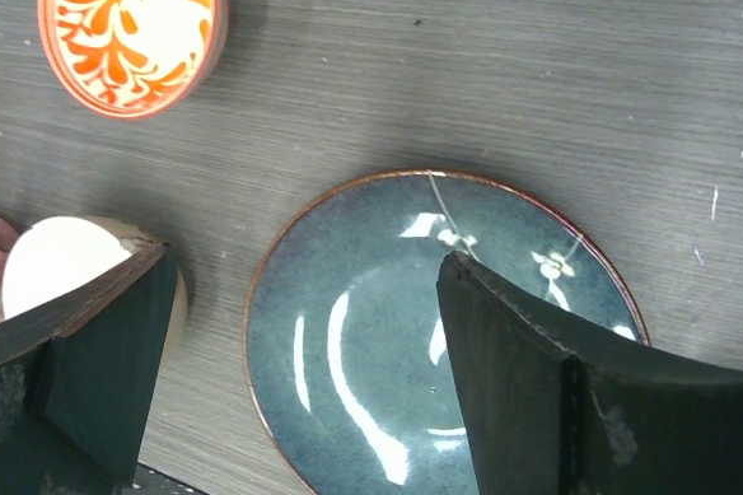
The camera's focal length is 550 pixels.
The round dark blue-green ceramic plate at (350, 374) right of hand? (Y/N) Y
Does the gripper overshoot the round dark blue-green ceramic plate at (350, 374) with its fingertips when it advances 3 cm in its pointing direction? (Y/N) N
